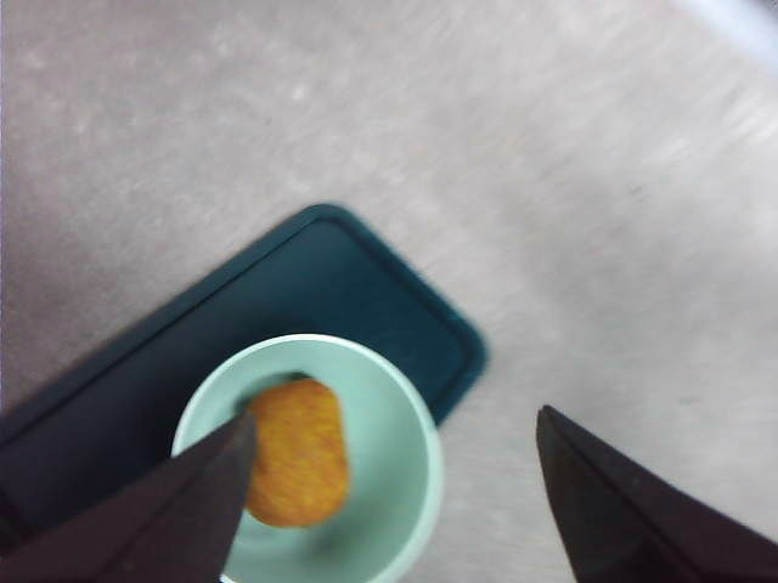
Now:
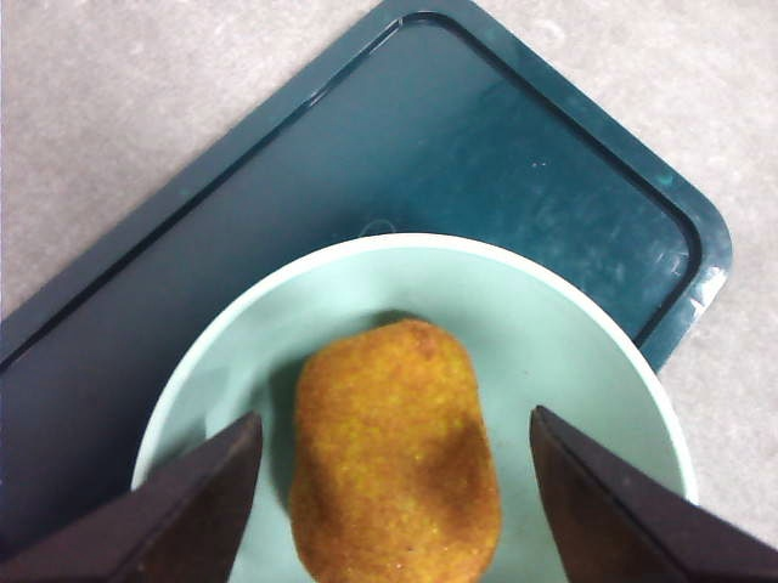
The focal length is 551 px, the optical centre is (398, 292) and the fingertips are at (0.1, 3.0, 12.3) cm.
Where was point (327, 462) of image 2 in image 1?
[263, 441]
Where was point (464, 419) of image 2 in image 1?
[334, 426]
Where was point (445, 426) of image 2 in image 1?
[324, 427]
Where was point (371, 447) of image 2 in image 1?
[286, 435]
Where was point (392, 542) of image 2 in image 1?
[293, 481]
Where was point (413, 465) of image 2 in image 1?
[307, 445]
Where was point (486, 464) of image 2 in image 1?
[343, 447]
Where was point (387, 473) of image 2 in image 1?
[293, 448]
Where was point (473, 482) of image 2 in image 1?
[335, 455]
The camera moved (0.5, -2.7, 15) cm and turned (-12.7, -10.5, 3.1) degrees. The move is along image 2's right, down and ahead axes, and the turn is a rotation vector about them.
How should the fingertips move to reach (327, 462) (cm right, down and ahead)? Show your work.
Match in image 1: (263, 441)
Lens distortion: small
Corrected for the turn = (263, 441) rotated by (12.7, 10.5, -3.1) degrees = (374, 317)
Parallax in y = 317 - 462 = -145 px
Pixels from centre = 317 - 292 = 25 px
Depth = (focal length * move down - pixels from centre * move ahead) / parallax = (551 * (-2.7) - 25 * 15) / (-145) = (-1487.7 - 375) / (-145) = -1862.7 / (-145) = 12.8 cm
Right of the camera = (x - centre x) * depth / focal length = (327 - 398) * 12.8 / 551 = -1.6 cm
Down from the camera = (y - centre y) * depth / focal length = (462 - 292) * 12.8 / 551 = 3.9 cm
Offset = (right, down, depth) - fingertips = (-1.6, 3.9, 12.8) - (0.1, 3.0, 12.3) = (-1.7, 0.9, 0.5) cm
Is that point where the fingertips would close? maybe
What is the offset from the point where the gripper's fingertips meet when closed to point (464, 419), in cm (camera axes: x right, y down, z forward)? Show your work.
Match in image 1: (334, 426)
Lens distortion: small
Corrected for the turn = (334, 426) rotated by (12.7, 10.5, -3.1) degrees = (440, 301)
Parallax in y = 301 - 419 = -118 px
Pixels from centre = 301 - 292 = 9 px
Depth = (focal length * move down - pixels from centre * move ahead) / parallax = (551 * (-2.7) - 9 * 15) / (-118) = (-1487.7 - 135) / (-118) = -1622.7 / (-118) = 13.8 cm
Right of the camera = (x - centre x) * depth / focal length = (464 - 398) * 13.8 / 551 = 1.7 cm
Down from the camera = (y - centre y) * depth / focal length = (419 - 292) * 13.8 / 551 = 3.2 cm
Offset = (right, down, depth) - fingertips = (1.7, 3.2, 13.8) - (0.1, 3.0, 12.3) = (1.6, 0.2, 1.5) cm
Is that point where the fingertips would close? maybe
